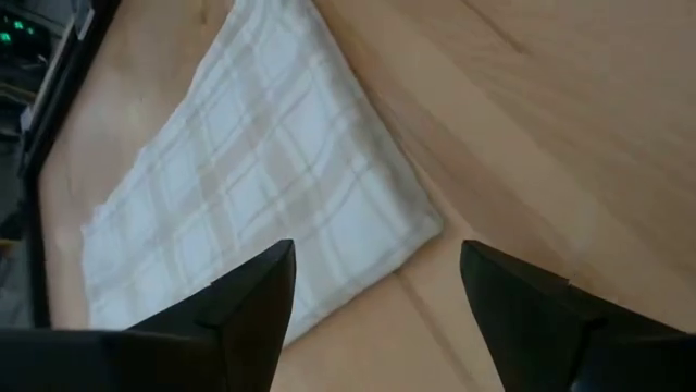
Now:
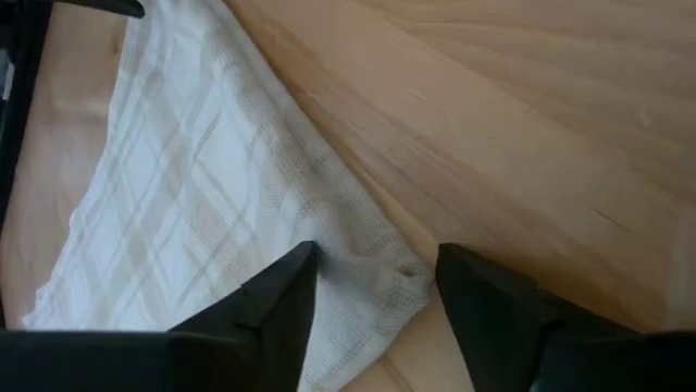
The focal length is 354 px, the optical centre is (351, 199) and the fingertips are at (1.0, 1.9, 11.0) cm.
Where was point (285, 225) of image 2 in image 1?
[351, 174]
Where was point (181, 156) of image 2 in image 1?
[263, 117]
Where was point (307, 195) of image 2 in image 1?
[370, 158]
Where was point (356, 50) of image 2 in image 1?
[414, 70]
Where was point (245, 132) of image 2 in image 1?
[330, 109]
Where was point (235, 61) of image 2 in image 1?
[327, 59]
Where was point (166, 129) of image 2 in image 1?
[252, 94]
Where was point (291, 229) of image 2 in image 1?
[355, 177]
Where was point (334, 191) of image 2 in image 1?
[388, 159]
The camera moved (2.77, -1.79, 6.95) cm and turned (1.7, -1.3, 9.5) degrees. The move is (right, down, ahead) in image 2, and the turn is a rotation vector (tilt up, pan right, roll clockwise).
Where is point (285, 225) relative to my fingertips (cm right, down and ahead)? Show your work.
Same point in image 1: (351, 174)
Lens distortion: small
Corrected for the turn = (351, 174) rotated by (-1.7, 1.3, -9.5) degrees = (356, 184)
Disparity in x = 356 - 285 = 71 px
Pixels from centre = 356 - 351 = 5 px
Depth = (focal length * move right - pixels from centre * move ahead) / disparity = (354 * 2.77 - 5 * 6.95) / 71 = (980.58 - 34.75) / 71 = 945.83 / 71 = 13.3 cm
Right of the camera = (x - centre x) * depth / focal length = (285 - 351) * 13.3 / 354 = -2.5 cm
Down from the camera = (y - centre y) * depth / focal length = (225 - 199) * 13.3 / 354 = 1.0 cm
Offset = (right, down, depth) - fingertips = (-2.5, 1.0, 13.3) - (1.0, 1.9, 11.0) = (-3.5, -0.9, 2.3) cm
If I closed now, would that point be between the fingertips? no
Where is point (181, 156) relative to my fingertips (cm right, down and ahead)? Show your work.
Same point in image 1: (263, 117)
Lens distortion: small
Corrected for the turn = (263, 117) rotated by (-1.7, 1.3, -9.5) degrees = (261, 143)
Disparity in x = 261 - 181 = 80 px
Pixels from centre = 261 - 351 = -90 px
Depth = (focal length * move right - pixels from centre * move ahead) / disparity = (354 * 2.77 - (-90) * 6.95) / 80 = (980.58 - (-625.5)) / 80 = 1606.08 / 80 = 20.1 cm
Right of the camera = (x - centre x) * depth / focal length = (181 - 351) * 20.1 / 354 = -9.7 cm
Down from the camera = (y - centre y) * depth / focal length = (156 - 199) * 20.1 / 354 = -2.4 cm
Offset = (right, down, depth) - fingertips = (-9.7, -2.4, 20.1) - (1.0, 1.9, 11.0) = (-10.7, -4.3, 9.1) cm
If I closed now, would that point be between the fingertips? no
